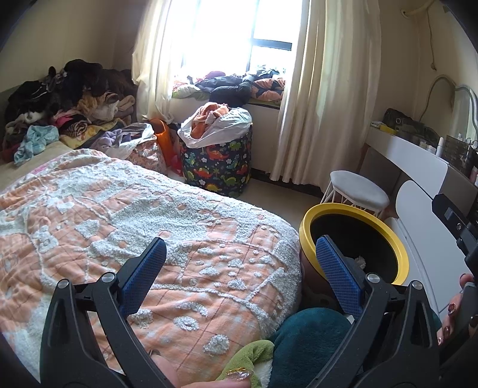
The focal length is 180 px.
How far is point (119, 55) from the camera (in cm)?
142.0
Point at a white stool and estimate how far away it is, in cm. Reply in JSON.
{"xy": [355, 189], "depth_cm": 71.8}
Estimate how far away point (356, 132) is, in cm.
105.7
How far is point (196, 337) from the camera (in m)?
0.15
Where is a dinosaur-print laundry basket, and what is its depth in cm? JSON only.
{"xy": [220, 169], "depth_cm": 117.8}
